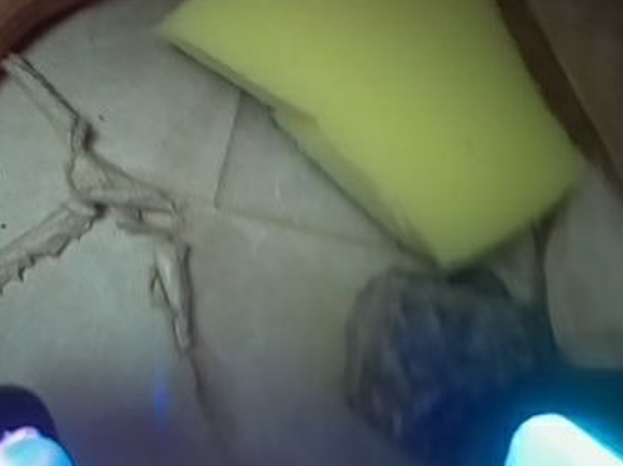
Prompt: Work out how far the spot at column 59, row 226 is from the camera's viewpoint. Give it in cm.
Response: 11

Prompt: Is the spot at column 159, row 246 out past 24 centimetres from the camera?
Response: No

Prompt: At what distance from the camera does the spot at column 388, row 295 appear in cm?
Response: 9

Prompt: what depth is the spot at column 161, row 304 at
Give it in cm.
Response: 11

